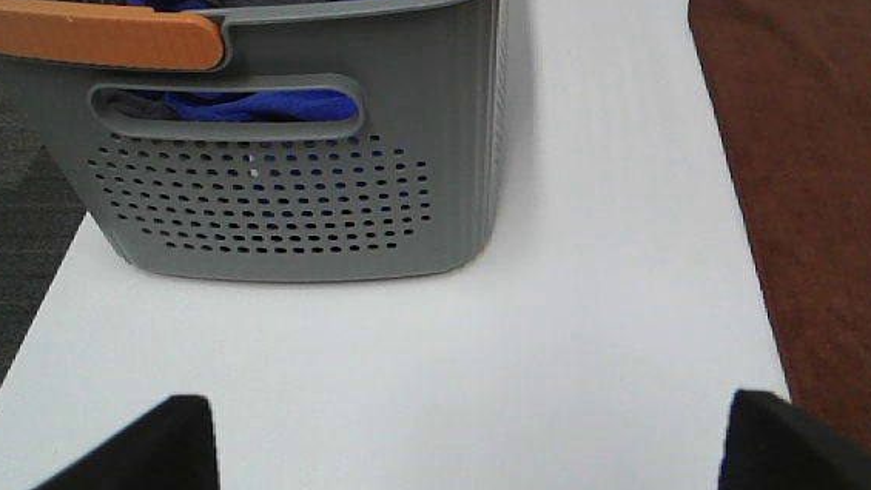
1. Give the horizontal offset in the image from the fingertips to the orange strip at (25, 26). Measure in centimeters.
left: 17.2
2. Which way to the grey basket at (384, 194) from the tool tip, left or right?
left
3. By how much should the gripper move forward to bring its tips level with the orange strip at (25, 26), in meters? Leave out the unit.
0.215
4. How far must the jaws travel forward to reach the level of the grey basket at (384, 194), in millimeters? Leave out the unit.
271
